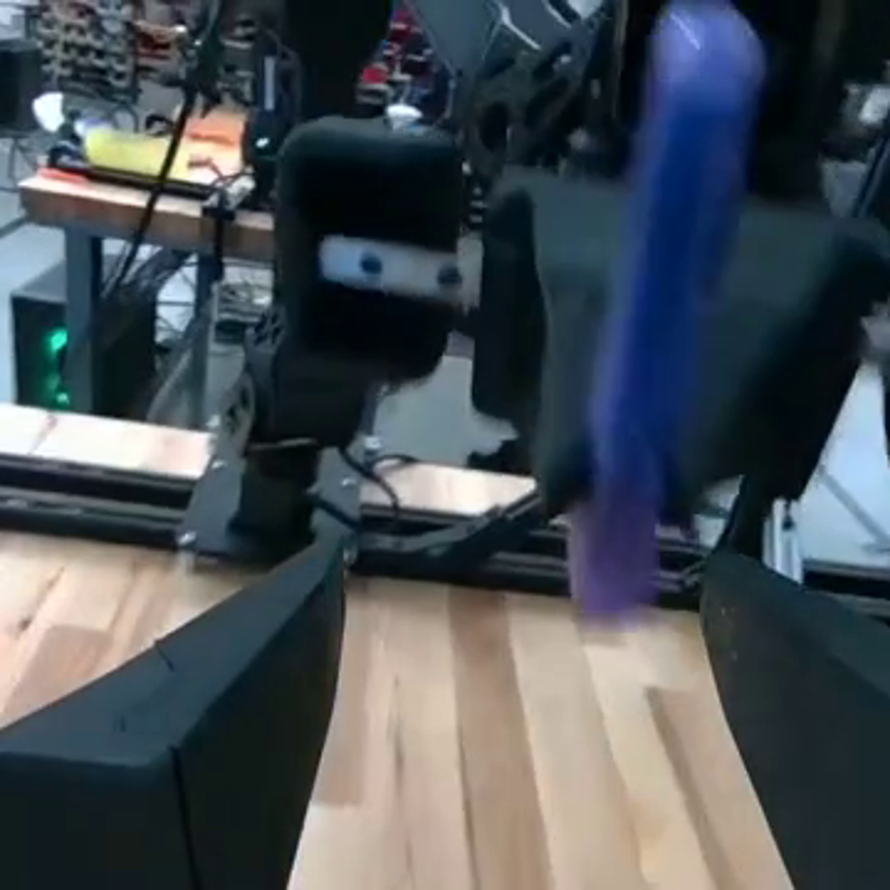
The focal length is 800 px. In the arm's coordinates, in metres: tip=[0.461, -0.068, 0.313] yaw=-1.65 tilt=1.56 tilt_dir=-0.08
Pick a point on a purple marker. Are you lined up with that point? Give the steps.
Purple marker: at (705, 58)
Where the gripper would land if lowered straight down: (541, 593)
Offset right in the image ≈ 0.001 m
Offset up in the image ≈ -0.005 m (as if seen from straight overhead; perspective puts the point's pixel above the landing spot)
Image right, in the arm's axes = (cos(yaw), sin(yaw)) = (cos(-1.65), sin(-1.65)) = (-0.079, -0.997)
Image up, in the arm's axes = (-sin(yaw), cos(yaw)) = (0.997, -0.079)
Move = offset right * image right + offset up * image up = 0.001 * (-0.079, -0.997) + (-0.005) * (0.997, -0.079) = (-0.005, -0.001) m
Goal = tip + move = (0.461, -0.068) + (-0.005, -0.001) = (0.456, -0.069) m
Length of the move = sqrt((-0.005)^2 + (-0.001)^2) = 0.005 m
Lined up (within 0.02 m)? 0.005 < 0.02, so yes
